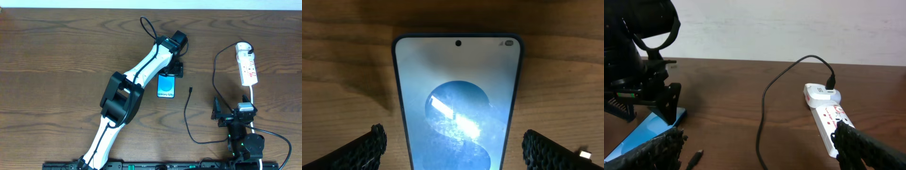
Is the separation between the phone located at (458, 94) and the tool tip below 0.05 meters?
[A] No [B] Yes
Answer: [B] Yes
